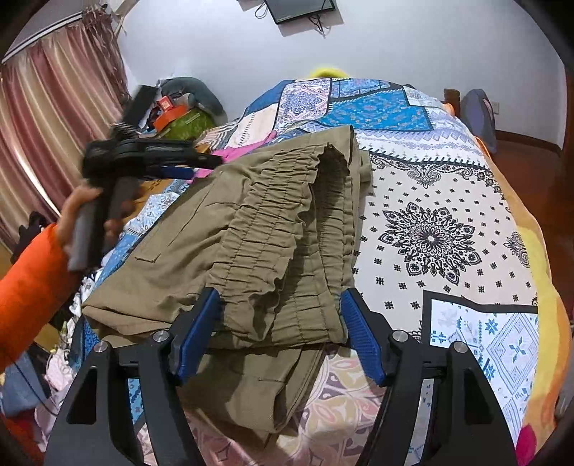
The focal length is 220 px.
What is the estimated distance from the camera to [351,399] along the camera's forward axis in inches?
3.56

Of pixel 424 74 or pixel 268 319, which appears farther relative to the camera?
pixel 424 74

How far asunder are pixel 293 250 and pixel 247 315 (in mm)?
46

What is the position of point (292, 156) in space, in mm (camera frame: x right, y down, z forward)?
(11, -70, 182)

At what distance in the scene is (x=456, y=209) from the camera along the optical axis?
18.6 cm

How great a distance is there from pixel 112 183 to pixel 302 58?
151.7cm

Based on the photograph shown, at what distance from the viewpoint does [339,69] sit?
1112mm

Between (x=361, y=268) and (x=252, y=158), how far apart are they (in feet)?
0.457

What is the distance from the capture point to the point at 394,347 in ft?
0.216

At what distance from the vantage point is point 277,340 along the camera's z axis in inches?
4.35

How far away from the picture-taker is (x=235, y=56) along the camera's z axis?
3.938 ft

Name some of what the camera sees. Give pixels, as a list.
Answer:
- curtain [47,125]

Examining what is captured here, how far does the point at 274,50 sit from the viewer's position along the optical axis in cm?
111.2

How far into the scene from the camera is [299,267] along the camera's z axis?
136 millimetres

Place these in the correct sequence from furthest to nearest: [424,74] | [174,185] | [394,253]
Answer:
[424,74]
[174,185]
[394,253]

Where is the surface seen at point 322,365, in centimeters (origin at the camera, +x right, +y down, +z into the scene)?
(2.3, 7.1, 10.7)

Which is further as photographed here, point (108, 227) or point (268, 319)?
point (108, 227)

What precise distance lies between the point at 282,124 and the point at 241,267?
1.891 ft
